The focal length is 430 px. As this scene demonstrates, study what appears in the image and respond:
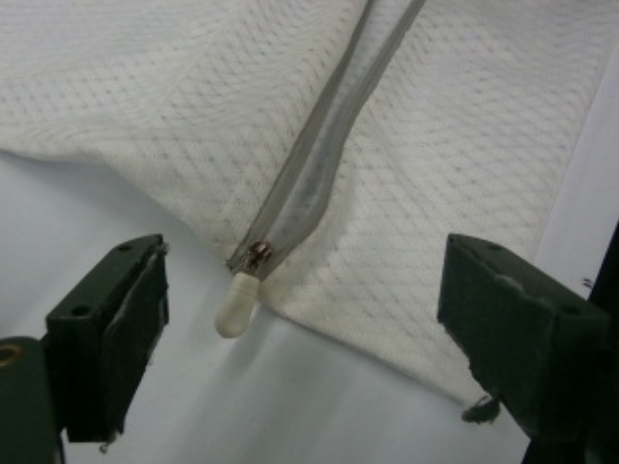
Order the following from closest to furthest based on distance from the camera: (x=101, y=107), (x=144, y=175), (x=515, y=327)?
(x=515, y=327) < (x=144, y=175) < (x=101, y=107)

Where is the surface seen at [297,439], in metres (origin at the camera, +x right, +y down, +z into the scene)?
(-0.004, 0.064, 0.131)

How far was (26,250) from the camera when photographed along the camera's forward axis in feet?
0.524

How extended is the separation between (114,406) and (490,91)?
0.184 m

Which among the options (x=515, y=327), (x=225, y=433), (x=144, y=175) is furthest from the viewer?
(x=144, y=175)

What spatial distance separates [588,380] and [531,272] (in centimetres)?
2.0

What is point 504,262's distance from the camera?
0.284 ft

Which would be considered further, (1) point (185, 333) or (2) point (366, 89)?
(2) point (366, 89)

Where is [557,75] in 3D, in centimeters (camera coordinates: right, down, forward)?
(10.5, -6.7, 19.1)

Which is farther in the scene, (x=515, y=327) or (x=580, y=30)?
(x=580, y=30)

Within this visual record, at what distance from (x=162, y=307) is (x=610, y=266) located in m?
0.149

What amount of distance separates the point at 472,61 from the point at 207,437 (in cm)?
18.6

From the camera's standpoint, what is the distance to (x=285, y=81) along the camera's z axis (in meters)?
0.188

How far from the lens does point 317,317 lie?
14.7 centimetres

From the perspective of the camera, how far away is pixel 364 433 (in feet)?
0.434

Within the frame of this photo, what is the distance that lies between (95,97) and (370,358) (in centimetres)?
16.8

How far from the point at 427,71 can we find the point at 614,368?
15.7 cm

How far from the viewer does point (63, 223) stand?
0.165 metres

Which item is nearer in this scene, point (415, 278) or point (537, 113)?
point (415, 278)

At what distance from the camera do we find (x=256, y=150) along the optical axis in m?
0.170

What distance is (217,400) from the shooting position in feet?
0.446

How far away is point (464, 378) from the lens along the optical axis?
140 mm

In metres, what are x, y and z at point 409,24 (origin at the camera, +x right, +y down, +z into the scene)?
(0.047, -0.098, 0.205)
